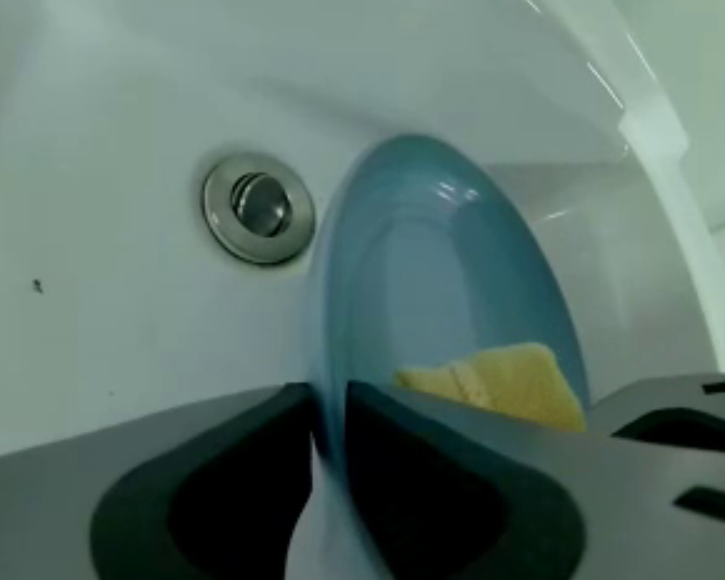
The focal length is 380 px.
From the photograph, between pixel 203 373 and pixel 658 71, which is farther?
pixel 658 71

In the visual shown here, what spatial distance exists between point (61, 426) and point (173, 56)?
6.76 inches

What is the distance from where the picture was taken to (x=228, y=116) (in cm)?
17.2

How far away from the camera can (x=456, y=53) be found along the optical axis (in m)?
0.184

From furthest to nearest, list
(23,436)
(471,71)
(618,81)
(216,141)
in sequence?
1. (618,81)
2. (471,71)
3. (216,141)
4. (23,436)

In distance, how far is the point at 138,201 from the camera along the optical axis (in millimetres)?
140

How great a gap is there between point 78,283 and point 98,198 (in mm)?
36

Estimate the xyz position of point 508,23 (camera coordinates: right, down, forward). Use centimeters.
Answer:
(8.7, -14.4, 17.2)

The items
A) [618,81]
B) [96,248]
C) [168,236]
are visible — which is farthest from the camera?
[618,81]

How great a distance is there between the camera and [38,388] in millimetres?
105

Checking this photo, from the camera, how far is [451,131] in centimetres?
23.3

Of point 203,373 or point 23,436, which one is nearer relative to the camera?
point 23,436

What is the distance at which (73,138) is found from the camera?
0.121 metres

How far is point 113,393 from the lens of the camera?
0.405 feet

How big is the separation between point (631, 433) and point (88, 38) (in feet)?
0.962

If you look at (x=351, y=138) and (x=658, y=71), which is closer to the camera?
(x=351, y=138)

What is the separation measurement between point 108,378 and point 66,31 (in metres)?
0.159

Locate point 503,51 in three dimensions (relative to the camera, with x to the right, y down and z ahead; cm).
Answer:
(8.7, -13.5, 18.7)

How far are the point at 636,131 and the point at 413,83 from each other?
0.844 ft

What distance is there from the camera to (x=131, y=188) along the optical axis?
138 millimetres

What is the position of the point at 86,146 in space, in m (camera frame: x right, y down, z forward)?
(-0.116, -0.055, 0.125)

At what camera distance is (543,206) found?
321mm

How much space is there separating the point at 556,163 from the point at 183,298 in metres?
0.281
